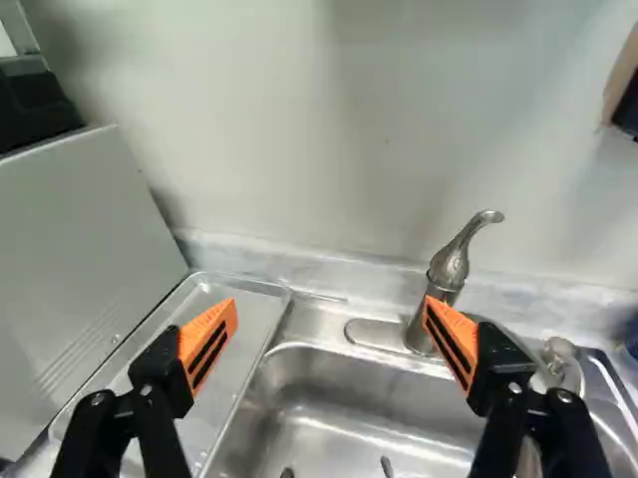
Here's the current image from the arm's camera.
Q: Which has more distance from the camera: the tray at (x=234, y=388) or the faucet at (x=439, y=284)?
A: the tray
Q: Which has more distance from the camera: pixel (x=168, y=184) or the microwave at (x=80, y=269)?
A: pixel (x=168, y=184)
Q: Which has more distance from the camera: pixel (x=196, y=432) or pixel (x=286, y=347)?
A: pixel (x=286, y=347)
Q: Which has more distance from the camera: pixel (x=568, y=233) or pixel (x=503, y=140)?
A: pixel (x=568, y=233)
Q: Tell me the distance from the camera to pixel (x=147, y=94). Answer in inches.
A: 14.3 inches
Q: I want to know how far the faucet at (x=439, y=284) is from the tray at (x=234, y=388). Answer in inches.
A: 13.2 inches
Q: Pixel (x=593, y=220) — depth, in inches?
A: 12.9 inches
